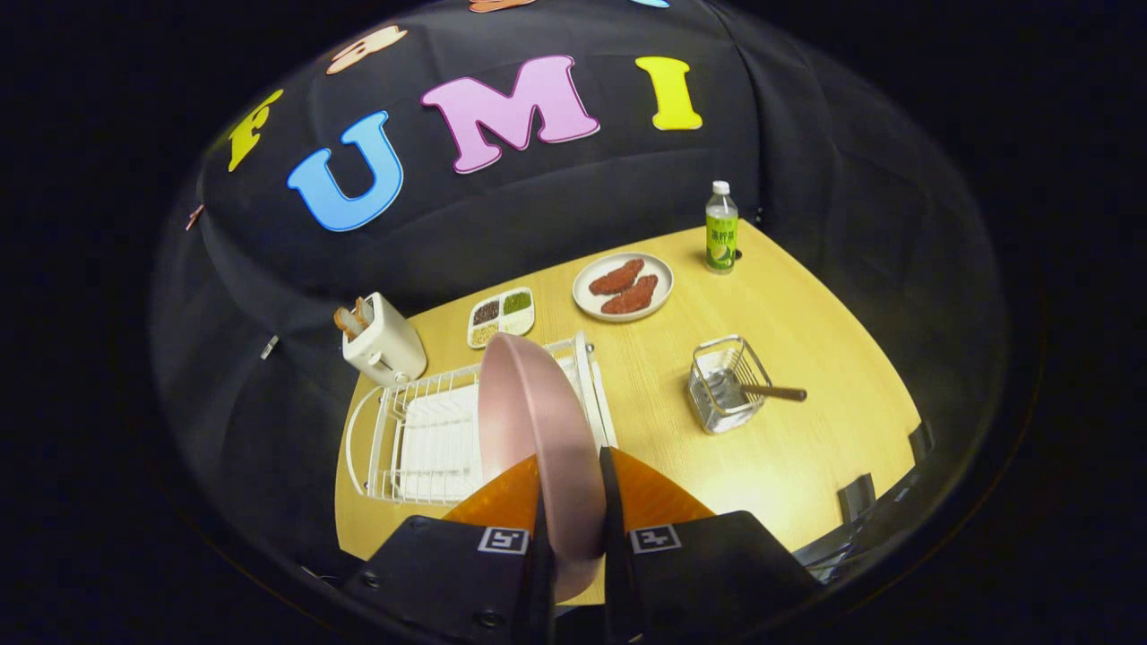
For this image, determine the depth of the plate at column 611, row 262. Say it as you would aloud. Sixty-two centimetres.
Can I get the width of the plate at column 611, row 262? Say it as you would aloud. Twenty centimetres.
How far are the dish rack at column 427, row 410 and the plate at column 611, row 262 from each other? Say it as you would aloud. Fifty-one centimetres.
